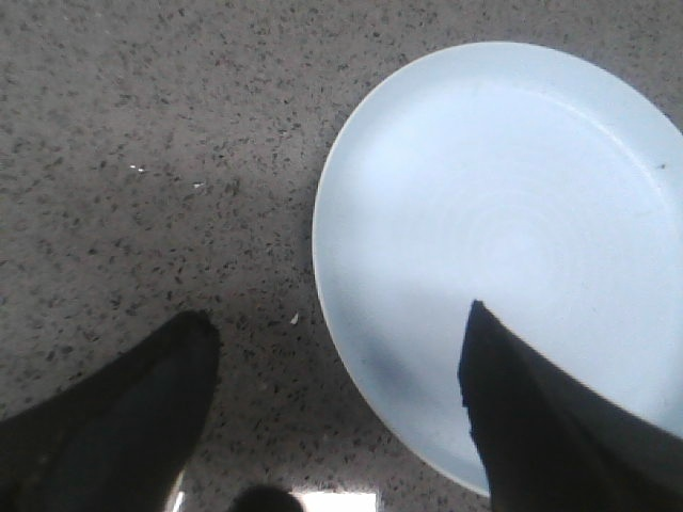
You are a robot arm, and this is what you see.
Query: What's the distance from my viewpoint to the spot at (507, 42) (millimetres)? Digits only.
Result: 258
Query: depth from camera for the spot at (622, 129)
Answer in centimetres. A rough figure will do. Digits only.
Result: 25
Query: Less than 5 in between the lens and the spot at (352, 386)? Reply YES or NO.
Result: NO.
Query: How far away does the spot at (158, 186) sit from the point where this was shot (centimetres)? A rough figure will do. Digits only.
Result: 21
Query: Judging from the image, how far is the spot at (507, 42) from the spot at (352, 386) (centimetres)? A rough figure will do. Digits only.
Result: 18
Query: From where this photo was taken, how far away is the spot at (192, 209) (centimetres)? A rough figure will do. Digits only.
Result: 21
